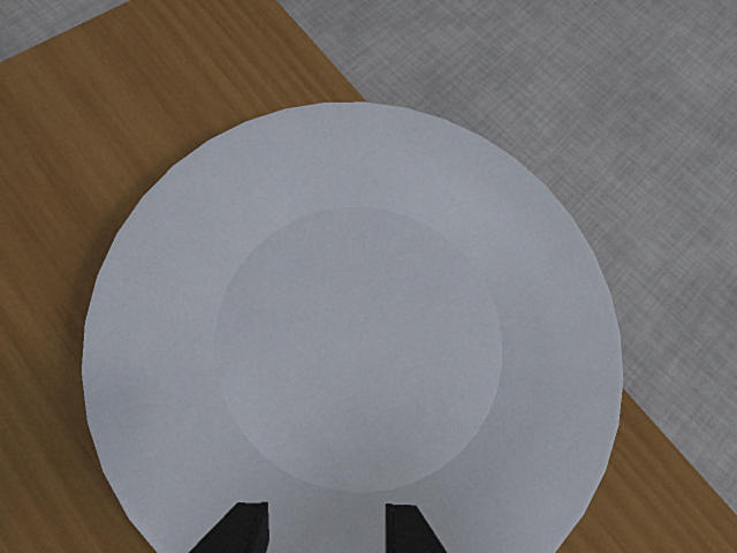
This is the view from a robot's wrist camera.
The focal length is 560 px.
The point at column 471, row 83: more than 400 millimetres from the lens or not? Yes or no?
no
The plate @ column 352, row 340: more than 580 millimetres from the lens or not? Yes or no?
no
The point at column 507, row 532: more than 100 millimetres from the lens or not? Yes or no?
yes
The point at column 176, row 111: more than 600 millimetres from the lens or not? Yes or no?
no
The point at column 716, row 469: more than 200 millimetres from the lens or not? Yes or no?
yes
